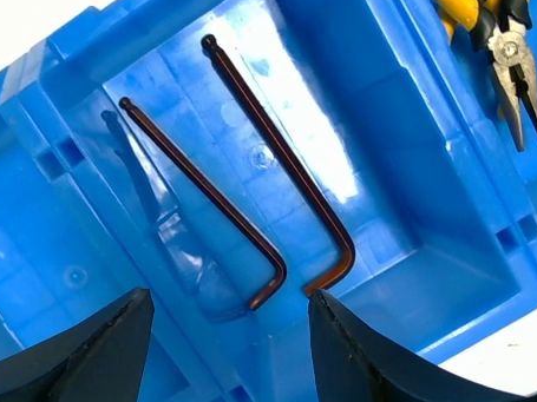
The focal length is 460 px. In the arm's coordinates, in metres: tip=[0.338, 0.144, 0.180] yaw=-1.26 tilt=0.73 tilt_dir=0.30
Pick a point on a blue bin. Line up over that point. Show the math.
Blue bin: pixel (426, 230)
Where the gripper would land: (238, 234)
Gap right in the image ≈ 0.119 m
Gap up in the image ≈ 0.006 m
Image right, in the arm's axes = (cos(yaw), sin(yaw)) = (cos(-1.26), sin(-1.26)) = (0.306, -0.952)
Image up, in the arm's axes = (-sin(yaw), cos(yaw)) = (0.952, 0.306)
Move = gap right * image right + gap up * image up = 0.119 * (0.306, -0.952) + 0.006 * (0.952, 0.306) = (0.042, -0.111) m
New position = tip + move = (0.338, 0.144) + (0.042, -0.111) = (0.380, 0.033) m
Length of the move = sqrt(0.042^2 + (-0.111)^2) = 0.119 m
Lined up already (within 0.02 m)? 0.119 >= 0.02, so no
